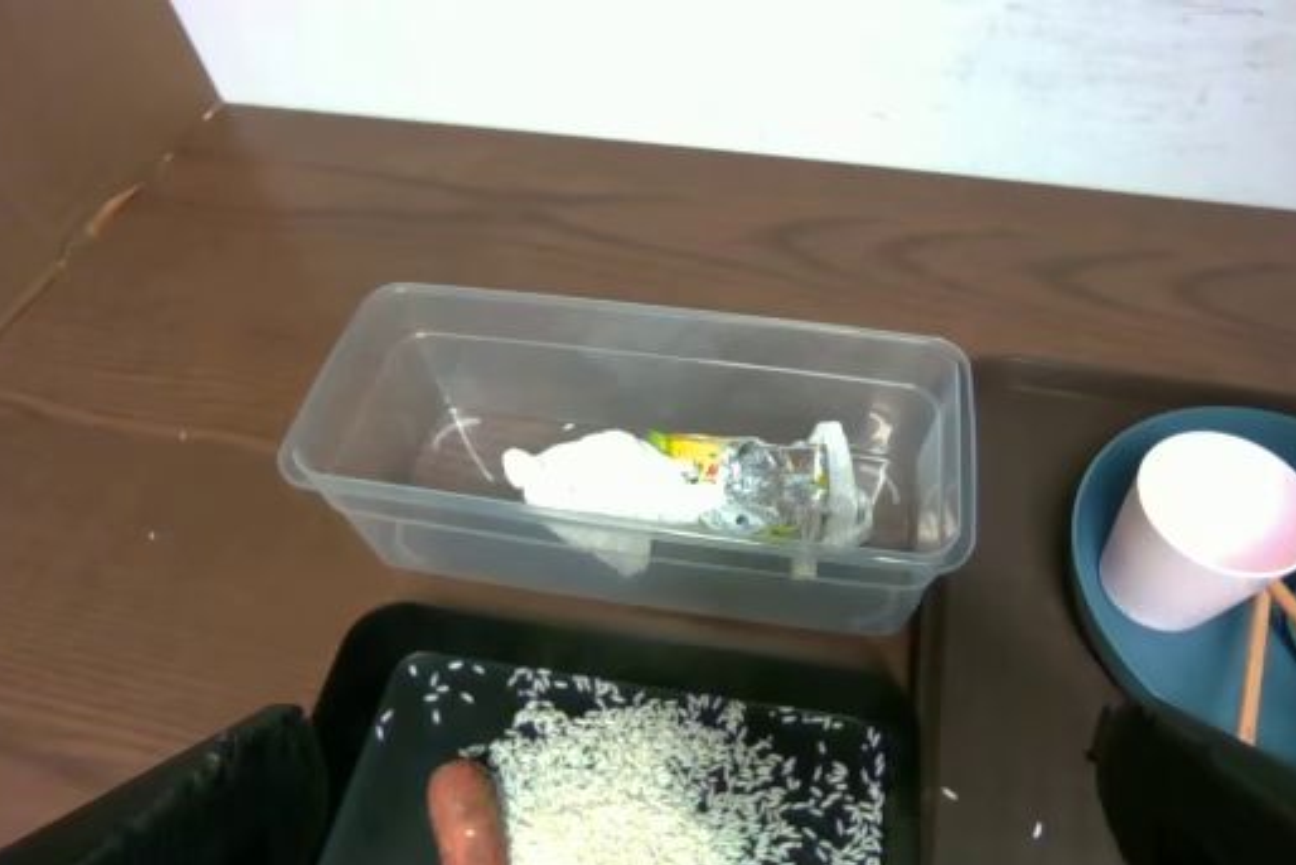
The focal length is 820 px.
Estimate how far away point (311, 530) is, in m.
0.47
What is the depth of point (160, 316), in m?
0.57
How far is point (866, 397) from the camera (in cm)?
44.1
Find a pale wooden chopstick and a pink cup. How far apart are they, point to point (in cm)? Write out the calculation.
Pale wooden chopstick: at (1256, 689), depth ≈ 38.3 cm
Pink cup: at (1216, 528), depth ≈ 38.9 cm
Offset across the image ≈ 7.7 cm
Depth offset = 38.9 - 38.3 = 0.6 cm
Distance = sqrt(offset across the image^2 + depth offset^2) = sqrt(7.7^2 + 0.6^2) = 7.7 cm
